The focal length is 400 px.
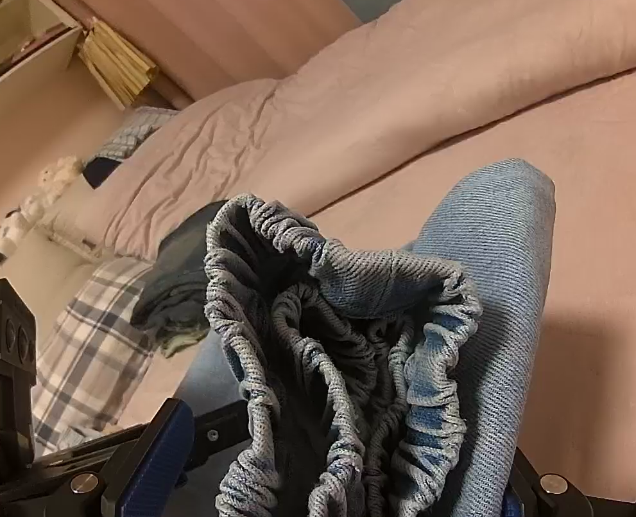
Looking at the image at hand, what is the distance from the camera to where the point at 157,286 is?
578 millimetres

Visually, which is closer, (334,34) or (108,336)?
(108,336)

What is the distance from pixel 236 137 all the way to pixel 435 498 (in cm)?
97.8

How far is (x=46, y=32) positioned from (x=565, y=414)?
5.280ft

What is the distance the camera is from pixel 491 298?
90mm

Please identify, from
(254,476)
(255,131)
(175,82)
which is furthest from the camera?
(175,82)

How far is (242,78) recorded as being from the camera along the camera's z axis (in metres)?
1.172

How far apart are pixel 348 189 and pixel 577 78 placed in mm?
305

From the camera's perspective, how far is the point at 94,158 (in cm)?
106.7

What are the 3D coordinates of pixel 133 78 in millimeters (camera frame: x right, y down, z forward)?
(-607, -613, 1137)

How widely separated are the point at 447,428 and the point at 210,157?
94.0 centimetres

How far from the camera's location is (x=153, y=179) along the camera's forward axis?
0.892 m

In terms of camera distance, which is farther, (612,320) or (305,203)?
(305,203)

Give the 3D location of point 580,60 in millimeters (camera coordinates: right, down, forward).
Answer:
(219, -175, 254)

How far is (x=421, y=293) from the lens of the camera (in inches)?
3.43

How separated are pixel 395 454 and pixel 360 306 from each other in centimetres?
3.5

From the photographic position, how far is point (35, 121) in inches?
42.62

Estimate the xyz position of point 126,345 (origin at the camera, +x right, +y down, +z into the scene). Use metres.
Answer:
(-0.334, 0.144, 0.628)

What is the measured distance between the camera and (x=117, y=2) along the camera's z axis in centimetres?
100.7

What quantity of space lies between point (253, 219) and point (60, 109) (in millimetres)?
1486

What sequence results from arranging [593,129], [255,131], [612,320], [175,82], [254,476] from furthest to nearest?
[175,82], [255,131], [593,129], [612,320], [254,476]

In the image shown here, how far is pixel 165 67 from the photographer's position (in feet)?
3.783

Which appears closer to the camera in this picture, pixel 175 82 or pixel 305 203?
pixel 305 203
